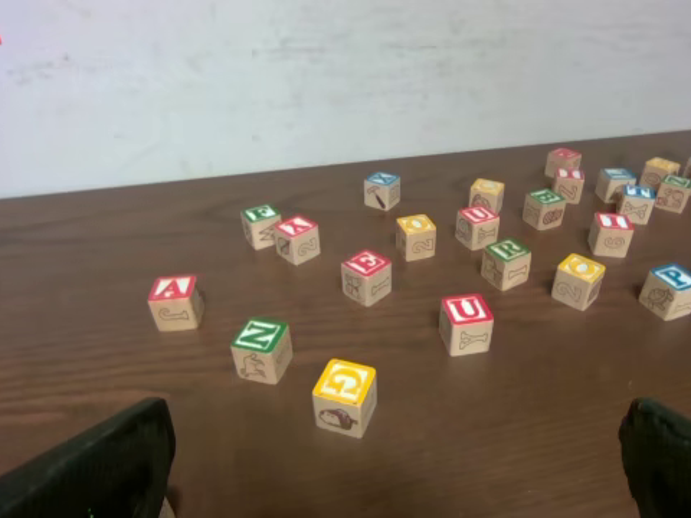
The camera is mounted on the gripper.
Would a 2 centimeters slot accommodate the yellow-faced cube at (580, 272) widthwise? Format: JSON
Answer: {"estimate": false}
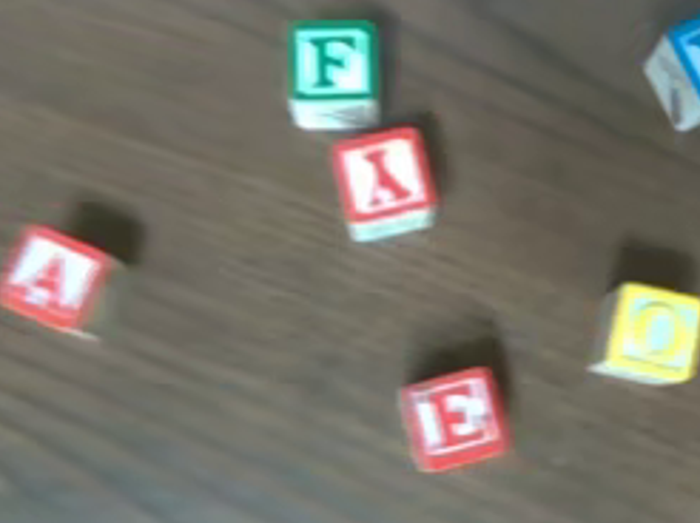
Would a 1 centimeter slot accommodate the green cube at (334, 52) widthwise? Format: JSON
Answer: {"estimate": false}
